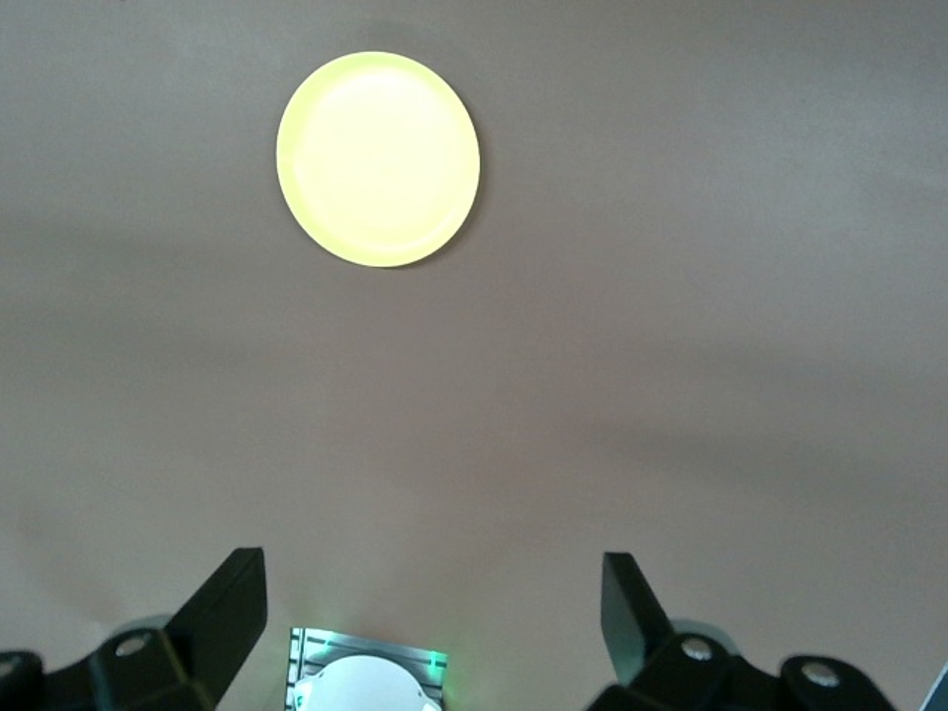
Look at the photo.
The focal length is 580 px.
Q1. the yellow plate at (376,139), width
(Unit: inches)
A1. I'd put it at 7.3in.

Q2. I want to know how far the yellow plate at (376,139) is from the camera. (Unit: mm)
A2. It's 522mm away.

